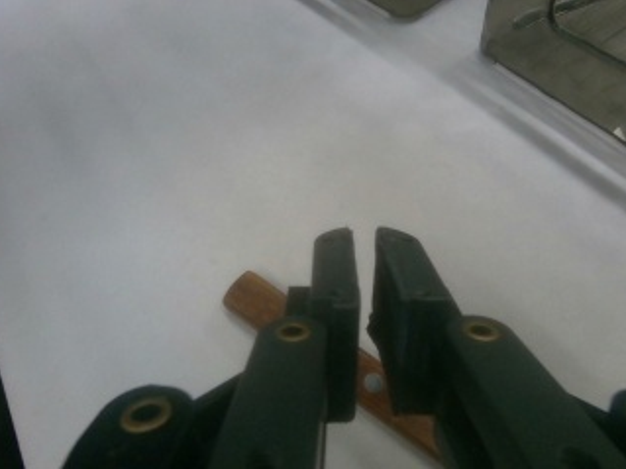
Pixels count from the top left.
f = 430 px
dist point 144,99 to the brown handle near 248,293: 13.8 centimeters.
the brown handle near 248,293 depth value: 15.2 centimeters.
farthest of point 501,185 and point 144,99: Point 144,99.
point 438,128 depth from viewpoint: 18.9 centimeters.
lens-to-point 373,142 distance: 19.1 centimeters.
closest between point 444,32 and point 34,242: Point 34,242.
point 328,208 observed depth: 17.7 centimeters.
